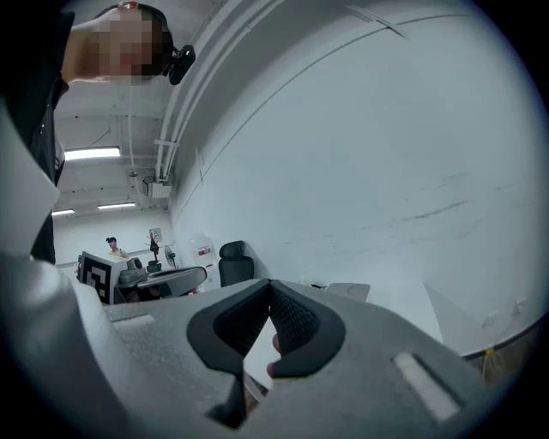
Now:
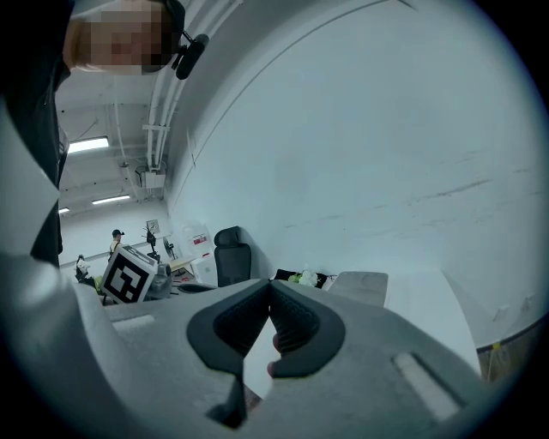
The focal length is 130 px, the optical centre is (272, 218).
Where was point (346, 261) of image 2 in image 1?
[336, 274]
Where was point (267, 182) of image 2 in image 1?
[269, 203]
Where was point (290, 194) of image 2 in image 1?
[289, 215]
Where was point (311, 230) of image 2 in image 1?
[307, 246]
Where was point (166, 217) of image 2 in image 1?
[169, 226]
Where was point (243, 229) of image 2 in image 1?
[247, 243]
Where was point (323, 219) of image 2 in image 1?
[317, 237]
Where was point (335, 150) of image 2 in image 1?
[328, 180]
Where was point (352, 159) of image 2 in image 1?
[341, 188]
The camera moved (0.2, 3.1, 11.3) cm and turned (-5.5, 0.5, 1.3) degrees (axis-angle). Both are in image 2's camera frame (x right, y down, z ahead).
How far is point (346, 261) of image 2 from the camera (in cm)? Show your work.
Same point in image 1: (336, 274)
Lens distortion: too large to triangulate
Depth by eye: about 55.5 cm
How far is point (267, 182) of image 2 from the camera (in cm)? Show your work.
Same point in image 1: (269, 203)
Lens distortion: small
Corrected for the turn = (269, 203) rotated by (5.5, -0.5, -1.3) degrees = (267, 190)
Parallax in y = 190 - 182 = 8 px, too small to triangulate
Depth by eye: about 78.0 cm
